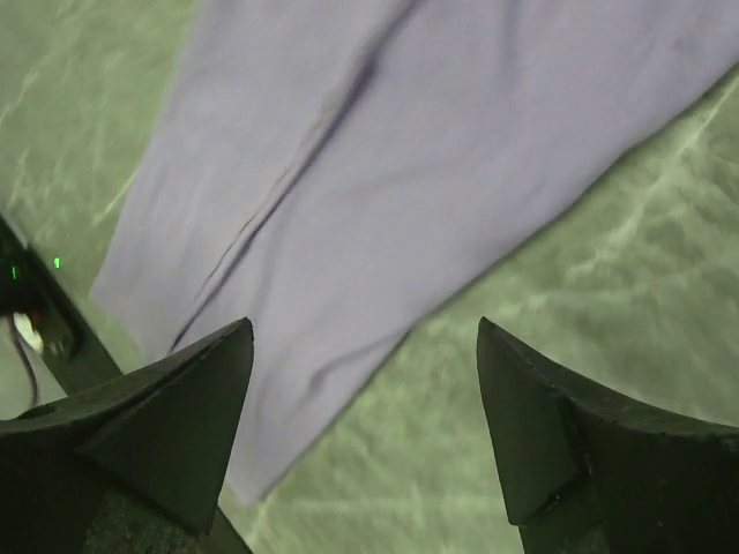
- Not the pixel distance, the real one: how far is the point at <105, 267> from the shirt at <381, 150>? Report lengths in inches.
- The distance is about 12.2 in.
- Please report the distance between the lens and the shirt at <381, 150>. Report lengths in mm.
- Roughly 227 mm.
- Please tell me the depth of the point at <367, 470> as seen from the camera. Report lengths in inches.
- The camera is 11.8 in from the point at <367, 470>.
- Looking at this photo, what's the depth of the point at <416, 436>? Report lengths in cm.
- Somewhere near 26.8 cm.
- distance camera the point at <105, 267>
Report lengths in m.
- It's about 0.405 m away.
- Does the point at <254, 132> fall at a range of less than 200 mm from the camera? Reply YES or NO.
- NO.
